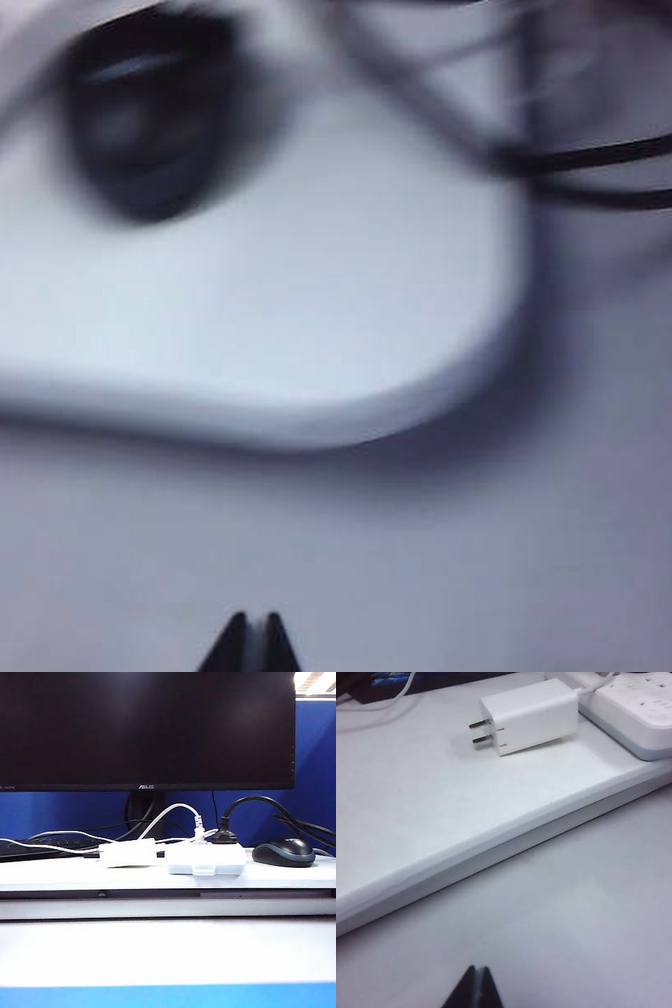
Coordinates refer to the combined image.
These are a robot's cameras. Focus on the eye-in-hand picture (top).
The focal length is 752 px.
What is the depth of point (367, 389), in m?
0.169
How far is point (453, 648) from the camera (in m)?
0.181
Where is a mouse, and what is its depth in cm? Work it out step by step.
Position in the image: (145, 115)
Opposite edges: (63, 138), (245, 91)
Span in pixels = √((245 - 63)² + (138 - 91)²) = 188 px
Real span ≈ 5.8 cm
Distance = focal length × real span / span in pixels = 752 × 5.8 / 188 = 23.2 cm
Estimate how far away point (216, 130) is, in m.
0.224
